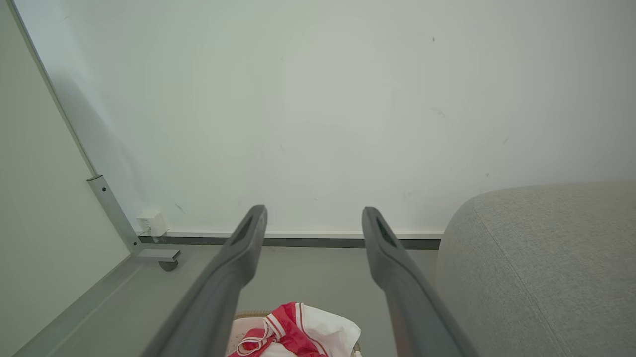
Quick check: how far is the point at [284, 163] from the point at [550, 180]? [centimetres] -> 71.7 cm or so.
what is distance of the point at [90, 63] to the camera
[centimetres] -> Approximately 71.4 cm.
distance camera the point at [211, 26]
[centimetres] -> The camera is 59.7 cm from the point at [211, 26].
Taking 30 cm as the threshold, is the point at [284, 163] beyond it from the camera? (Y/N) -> Y
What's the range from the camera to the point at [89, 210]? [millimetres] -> Roughly 737 mm from the viewpoint.
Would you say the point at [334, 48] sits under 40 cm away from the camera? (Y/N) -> N
